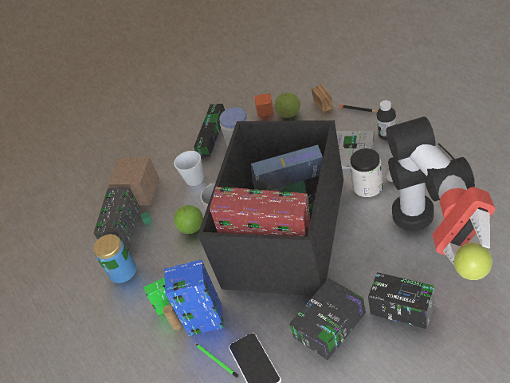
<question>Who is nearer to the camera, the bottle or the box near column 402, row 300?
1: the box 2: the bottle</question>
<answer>1</answer>
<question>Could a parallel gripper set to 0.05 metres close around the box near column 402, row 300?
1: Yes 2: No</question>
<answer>2</answer>
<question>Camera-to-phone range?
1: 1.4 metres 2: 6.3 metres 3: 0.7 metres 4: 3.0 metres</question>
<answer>1</answer>
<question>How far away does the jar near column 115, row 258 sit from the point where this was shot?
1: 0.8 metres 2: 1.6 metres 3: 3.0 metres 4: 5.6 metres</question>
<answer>2</answer>
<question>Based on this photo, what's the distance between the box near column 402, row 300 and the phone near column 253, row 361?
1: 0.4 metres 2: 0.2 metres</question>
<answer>1</answer>
